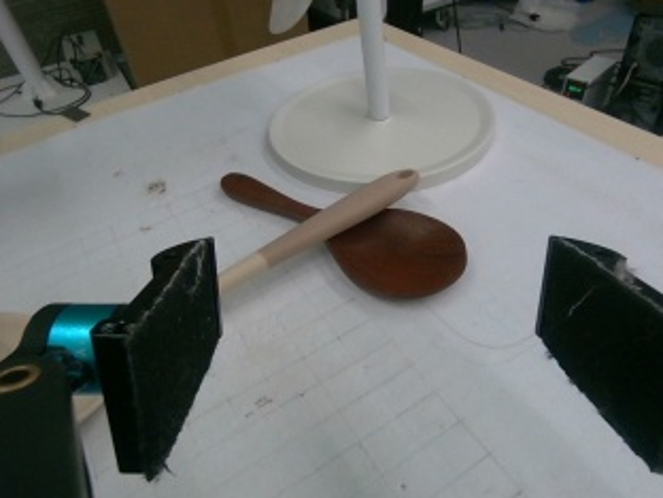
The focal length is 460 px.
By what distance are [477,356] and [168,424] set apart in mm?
212

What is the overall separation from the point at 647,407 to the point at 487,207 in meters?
0.286

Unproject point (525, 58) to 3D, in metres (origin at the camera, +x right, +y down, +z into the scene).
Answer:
(0.844, -0.826, 1.992)

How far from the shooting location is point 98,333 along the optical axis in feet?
0.212

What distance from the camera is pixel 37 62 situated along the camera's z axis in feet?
6.519

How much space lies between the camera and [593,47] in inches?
78.54

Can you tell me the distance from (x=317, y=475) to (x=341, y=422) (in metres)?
0.028

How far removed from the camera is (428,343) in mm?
263

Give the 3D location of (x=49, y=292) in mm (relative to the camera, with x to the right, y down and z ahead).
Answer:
(-200, 31, 327)

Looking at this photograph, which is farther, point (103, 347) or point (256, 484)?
point (256, 484)

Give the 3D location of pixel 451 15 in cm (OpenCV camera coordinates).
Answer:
(62.6, -121.2, 239.1)

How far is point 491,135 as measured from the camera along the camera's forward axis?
0.392m

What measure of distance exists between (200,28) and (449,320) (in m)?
1.804

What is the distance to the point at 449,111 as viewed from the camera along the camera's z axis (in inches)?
16.69

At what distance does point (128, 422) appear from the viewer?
0.065 meters

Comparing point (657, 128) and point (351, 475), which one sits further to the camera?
point (657, 128)

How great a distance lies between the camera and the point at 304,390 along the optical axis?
0.822 ft

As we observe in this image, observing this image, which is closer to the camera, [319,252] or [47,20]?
[319,252]

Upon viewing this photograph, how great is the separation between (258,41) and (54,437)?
2035 millimetres

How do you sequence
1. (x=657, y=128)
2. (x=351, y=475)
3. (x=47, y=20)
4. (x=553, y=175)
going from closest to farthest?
1. (x=351, y=475)
2. (x=553, y=175)
3. (x=657, y=128)
4. (x=47, y=20)

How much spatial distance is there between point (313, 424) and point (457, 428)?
72 millimetres

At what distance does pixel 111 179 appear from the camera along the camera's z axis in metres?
0.425

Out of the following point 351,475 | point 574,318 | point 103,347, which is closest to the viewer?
point 103,347
